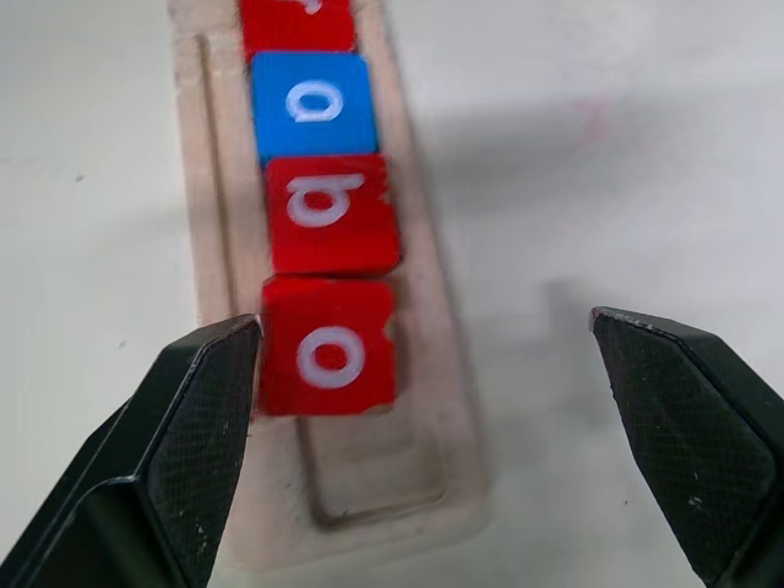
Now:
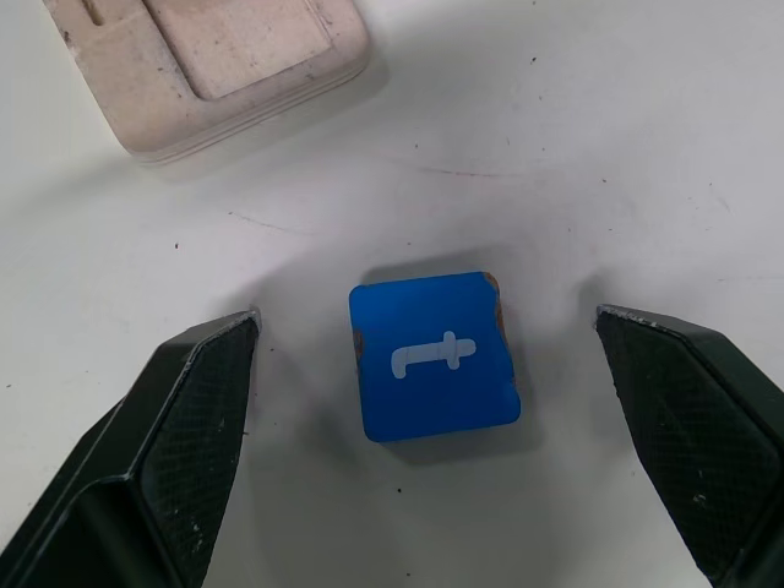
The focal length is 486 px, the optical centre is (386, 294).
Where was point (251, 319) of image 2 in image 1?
on the gripper
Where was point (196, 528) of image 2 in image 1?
on the gripper
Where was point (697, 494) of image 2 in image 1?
on the gripper
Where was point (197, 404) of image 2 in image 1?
on the gripper
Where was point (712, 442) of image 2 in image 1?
on the gripper
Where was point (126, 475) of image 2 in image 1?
on the gripper
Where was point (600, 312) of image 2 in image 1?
on the gripper
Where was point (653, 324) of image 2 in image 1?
on the gripper
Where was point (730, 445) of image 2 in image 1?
on the gripper
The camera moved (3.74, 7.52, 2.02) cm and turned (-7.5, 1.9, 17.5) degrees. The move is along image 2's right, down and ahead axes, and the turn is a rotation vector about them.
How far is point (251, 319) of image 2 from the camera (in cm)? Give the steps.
Same point in image 1: it moves with the camera, so can't triangulate
Estimated depth ≈ 9.1 cm
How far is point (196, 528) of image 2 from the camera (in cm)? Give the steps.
Same point in image 1: it moves with the camera, so can't triangulate
Estimated depth ≈ 6.9 cm
